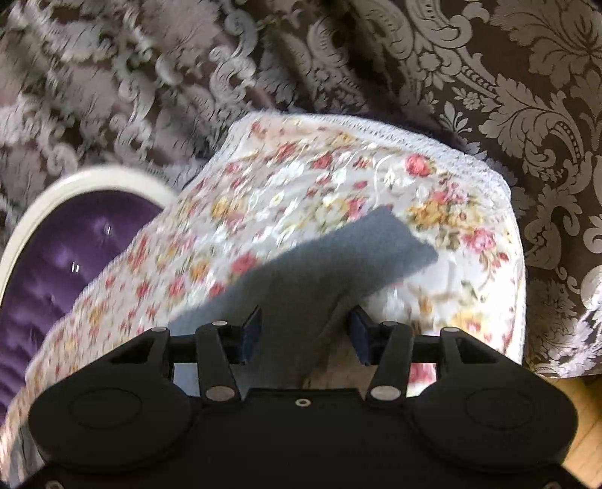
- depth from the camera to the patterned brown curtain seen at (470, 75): 0.17 m
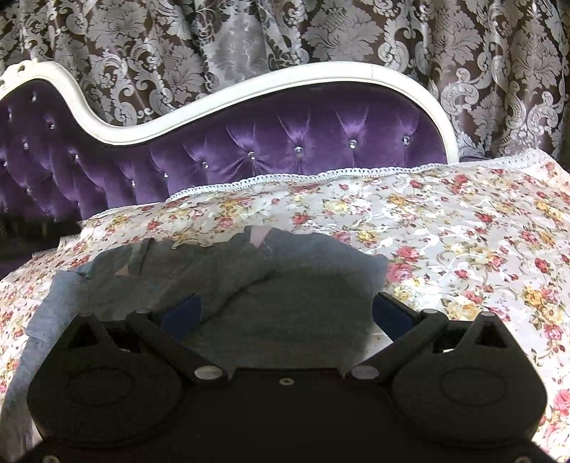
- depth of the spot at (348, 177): 0.39 m
